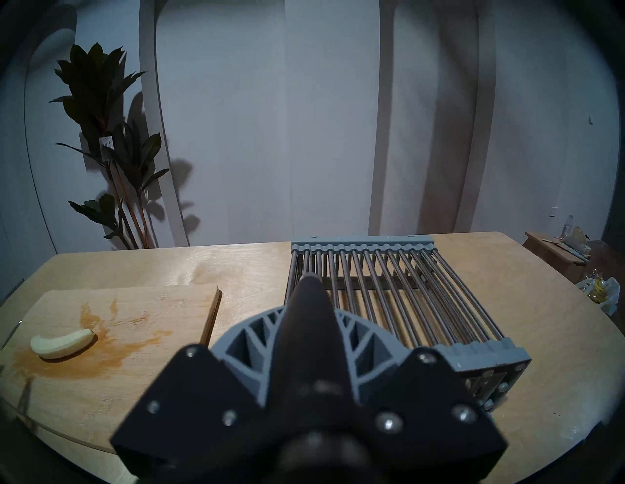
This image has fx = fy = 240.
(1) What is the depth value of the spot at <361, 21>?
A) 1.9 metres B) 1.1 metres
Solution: B
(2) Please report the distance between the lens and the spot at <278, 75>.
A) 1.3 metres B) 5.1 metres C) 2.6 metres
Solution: A
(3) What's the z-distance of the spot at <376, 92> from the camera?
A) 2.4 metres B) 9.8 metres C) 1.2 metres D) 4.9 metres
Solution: C
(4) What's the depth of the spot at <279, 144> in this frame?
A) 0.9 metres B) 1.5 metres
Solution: B
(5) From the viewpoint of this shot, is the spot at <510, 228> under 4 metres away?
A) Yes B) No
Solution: A
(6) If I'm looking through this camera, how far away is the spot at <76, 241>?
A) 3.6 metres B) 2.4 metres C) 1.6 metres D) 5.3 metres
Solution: C
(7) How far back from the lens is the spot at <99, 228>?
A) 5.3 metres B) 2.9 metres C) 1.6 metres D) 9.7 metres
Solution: C
